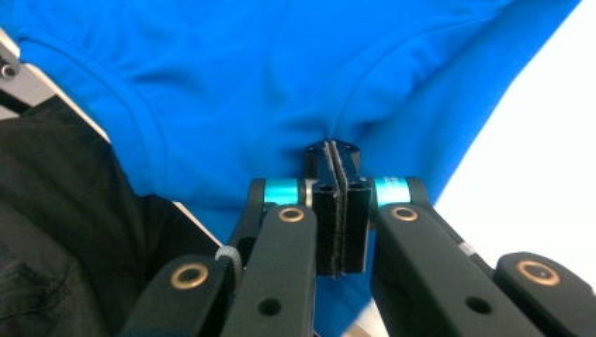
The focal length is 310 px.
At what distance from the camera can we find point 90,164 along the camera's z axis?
32.8 cm

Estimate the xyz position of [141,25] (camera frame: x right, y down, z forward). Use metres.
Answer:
(-0.095, -0.088, 0.185)

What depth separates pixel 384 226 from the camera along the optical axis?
0.238 ft

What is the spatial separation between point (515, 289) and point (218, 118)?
0.149m

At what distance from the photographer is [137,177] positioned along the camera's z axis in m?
0.165

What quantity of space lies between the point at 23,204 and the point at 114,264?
93mm

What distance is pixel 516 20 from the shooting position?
14.6 cm

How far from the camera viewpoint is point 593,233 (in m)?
0.159

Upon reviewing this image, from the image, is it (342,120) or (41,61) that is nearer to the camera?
(342,120)

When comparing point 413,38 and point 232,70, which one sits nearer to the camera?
point 413,38

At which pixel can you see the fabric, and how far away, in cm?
(281,72), 16.9 cm

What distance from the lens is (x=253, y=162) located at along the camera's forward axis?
0.158 meters

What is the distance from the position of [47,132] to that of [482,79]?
396 millimetres

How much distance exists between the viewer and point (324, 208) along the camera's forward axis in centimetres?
8.7

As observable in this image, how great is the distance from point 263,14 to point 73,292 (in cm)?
24.9

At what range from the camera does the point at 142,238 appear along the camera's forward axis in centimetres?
32.9

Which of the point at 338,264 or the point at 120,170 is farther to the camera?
the point at 120,170

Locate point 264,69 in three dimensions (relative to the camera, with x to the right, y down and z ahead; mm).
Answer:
(-18, -57, 173)
